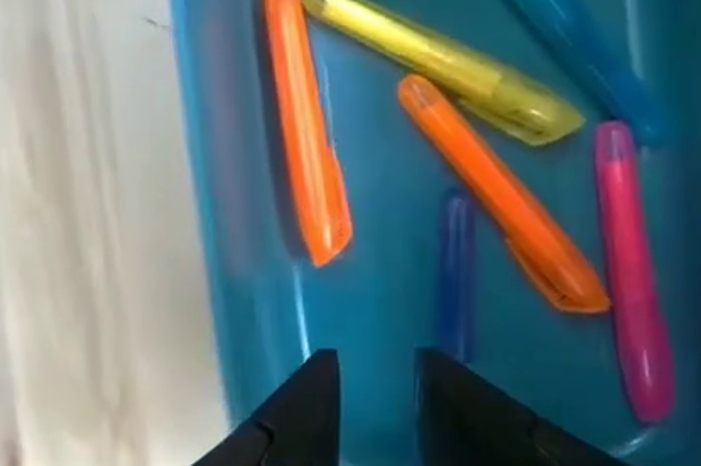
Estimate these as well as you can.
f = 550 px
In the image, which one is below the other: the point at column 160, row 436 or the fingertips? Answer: the point at column 160, row 436
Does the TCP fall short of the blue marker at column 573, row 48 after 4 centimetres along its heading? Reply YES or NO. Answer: YES
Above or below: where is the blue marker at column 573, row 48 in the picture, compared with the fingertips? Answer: above
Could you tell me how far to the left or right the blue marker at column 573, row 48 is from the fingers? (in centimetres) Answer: 6.1 centimetres right
